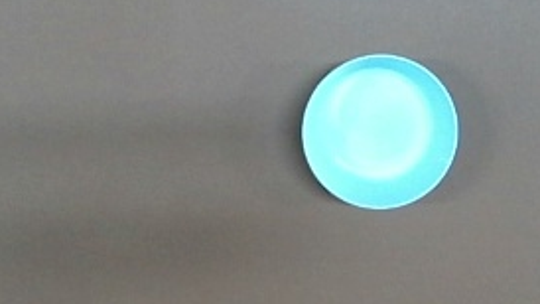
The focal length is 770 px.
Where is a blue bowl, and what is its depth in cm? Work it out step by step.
Position in the image: (381, 117)
Opposite edges: (302, 132), (458, 132)
Size in pixels = 458 - 302 = 156 px
True size ~ 12.3 cm
Distance = focal length * true size / size in pixels = 770 * 12.3 / 156 = 60.7 cm
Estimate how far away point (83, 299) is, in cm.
65.7
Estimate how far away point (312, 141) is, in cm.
61.2
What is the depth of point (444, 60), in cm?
62.2
